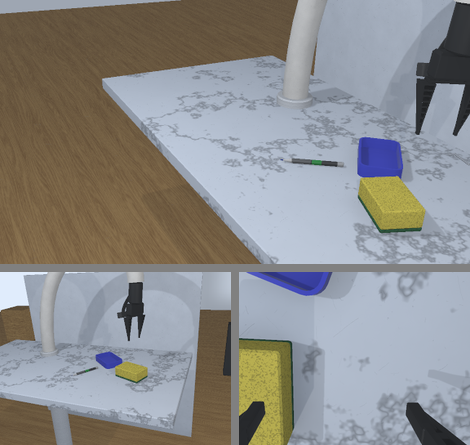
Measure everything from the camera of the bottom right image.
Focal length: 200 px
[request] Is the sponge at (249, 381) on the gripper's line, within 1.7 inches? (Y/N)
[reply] N.
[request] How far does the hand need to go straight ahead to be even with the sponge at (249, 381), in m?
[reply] Around 0.083 meters to go.
